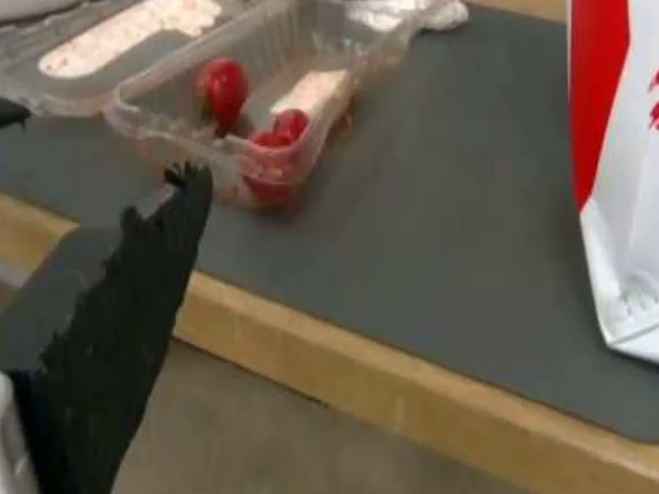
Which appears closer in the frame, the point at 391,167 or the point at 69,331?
the point at 69,331

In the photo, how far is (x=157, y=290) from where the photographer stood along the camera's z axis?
0.349 feet

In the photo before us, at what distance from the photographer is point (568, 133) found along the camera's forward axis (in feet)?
1.11

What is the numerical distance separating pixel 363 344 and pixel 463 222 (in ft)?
0.27

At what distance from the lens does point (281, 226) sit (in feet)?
0.86

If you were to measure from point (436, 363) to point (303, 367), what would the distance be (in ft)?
0.17

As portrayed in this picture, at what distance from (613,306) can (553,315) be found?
25 millimetres

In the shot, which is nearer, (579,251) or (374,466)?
(579,251)

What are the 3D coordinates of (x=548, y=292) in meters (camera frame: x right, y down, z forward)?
(0.093, 0.015, 0.233)

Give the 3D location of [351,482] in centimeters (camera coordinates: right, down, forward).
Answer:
(4.8, 35.1, 115.7)

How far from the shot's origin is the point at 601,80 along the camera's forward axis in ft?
0.68

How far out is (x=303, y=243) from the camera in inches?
10.00

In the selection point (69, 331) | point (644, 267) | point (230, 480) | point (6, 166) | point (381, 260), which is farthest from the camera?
point (230, 480)

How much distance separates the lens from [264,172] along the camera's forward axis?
0.25 metres

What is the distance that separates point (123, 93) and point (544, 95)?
10.51 inches

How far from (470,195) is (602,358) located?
0.321ft

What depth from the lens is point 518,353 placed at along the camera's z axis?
209 millimetres

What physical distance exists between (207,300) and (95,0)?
0.34m

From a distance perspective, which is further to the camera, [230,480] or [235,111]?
[230,480]

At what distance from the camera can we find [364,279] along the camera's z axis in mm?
237

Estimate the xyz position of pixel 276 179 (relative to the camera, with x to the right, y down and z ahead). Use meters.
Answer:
(-0.022, -0.022, 0.244)

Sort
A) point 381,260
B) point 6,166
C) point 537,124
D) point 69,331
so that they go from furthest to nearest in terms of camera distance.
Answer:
point 537,124 → point 6,166 → point 381,260 → point 69,331

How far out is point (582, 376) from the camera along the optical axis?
0.656 feet
